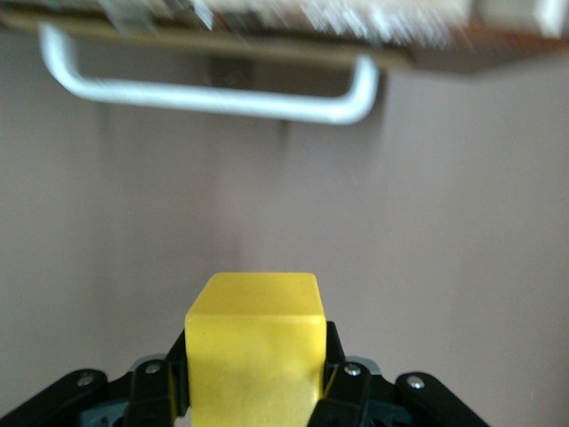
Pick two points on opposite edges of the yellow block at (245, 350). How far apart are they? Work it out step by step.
Real size ≈ 4.9 cm
Edges: (187, 350), (324, 350)
Size in the image = 324 - 187 = 137 px
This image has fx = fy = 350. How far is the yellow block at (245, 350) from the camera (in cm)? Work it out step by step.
Distance from the camera = focal length · real size / size in the image = 350 · 4.9 / 137 = 12.5 cm
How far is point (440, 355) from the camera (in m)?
0.391
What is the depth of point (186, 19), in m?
0.158
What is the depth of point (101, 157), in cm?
32.0
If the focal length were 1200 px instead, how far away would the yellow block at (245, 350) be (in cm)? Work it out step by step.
Distance from the camera = focal length · real size / size in the image = 1200 · 4.9 / 137 = 42.9 cm
